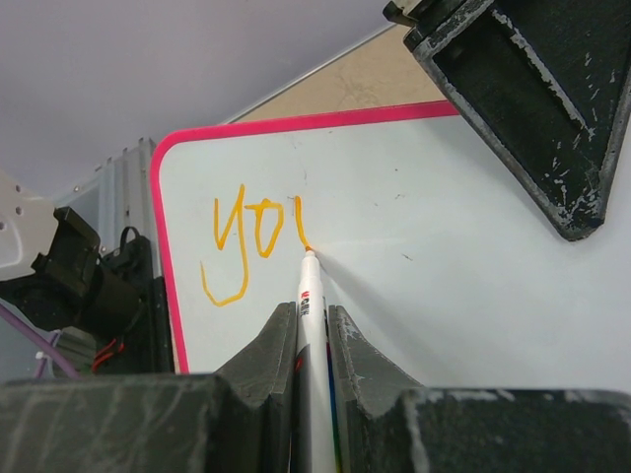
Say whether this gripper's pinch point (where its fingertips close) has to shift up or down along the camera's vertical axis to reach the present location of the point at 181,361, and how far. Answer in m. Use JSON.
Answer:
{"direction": "down", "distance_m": 0.039}

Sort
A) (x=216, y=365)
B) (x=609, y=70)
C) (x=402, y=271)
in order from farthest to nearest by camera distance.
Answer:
1. (x=216, y=365)
2. (x=402, y=271)
3. (x=609, y=70)

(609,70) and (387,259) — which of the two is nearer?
(609,70)

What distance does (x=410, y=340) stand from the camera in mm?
169

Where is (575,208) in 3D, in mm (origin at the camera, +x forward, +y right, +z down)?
(132, 81, -9)

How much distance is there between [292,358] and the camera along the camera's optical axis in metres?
0.097

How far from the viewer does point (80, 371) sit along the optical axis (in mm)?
419

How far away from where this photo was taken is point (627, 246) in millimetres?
131

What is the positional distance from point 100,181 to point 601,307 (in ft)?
2.118

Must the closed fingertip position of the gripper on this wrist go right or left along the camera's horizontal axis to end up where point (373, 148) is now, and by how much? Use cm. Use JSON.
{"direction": "right", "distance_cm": 2.1}

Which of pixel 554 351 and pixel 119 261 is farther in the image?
pixel 119 261

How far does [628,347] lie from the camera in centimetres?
13.6

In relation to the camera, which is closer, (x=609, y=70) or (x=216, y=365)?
(x=609, y=70)

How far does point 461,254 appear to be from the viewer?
0.503 feet

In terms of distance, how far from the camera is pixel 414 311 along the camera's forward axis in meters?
0.165

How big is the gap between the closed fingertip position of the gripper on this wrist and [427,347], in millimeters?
50

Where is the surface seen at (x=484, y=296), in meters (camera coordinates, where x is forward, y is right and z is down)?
(0.153, 0.061, 0.021)

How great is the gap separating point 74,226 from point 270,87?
36.9 centimetres

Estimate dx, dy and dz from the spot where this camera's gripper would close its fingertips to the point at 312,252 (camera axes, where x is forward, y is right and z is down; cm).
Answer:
(2.9, -0.2, -2.2)

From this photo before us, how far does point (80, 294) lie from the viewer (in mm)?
354

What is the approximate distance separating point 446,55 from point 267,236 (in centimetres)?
10.0

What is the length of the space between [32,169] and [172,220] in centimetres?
54.1

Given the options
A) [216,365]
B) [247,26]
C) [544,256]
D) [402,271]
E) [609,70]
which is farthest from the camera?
[247,26]

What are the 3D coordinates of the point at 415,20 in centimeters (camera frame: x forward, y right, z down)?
(11.9, 2.8, -6.0)

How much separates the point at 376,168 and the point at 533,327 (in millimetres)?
80

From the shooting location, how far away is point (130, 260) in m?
0.487
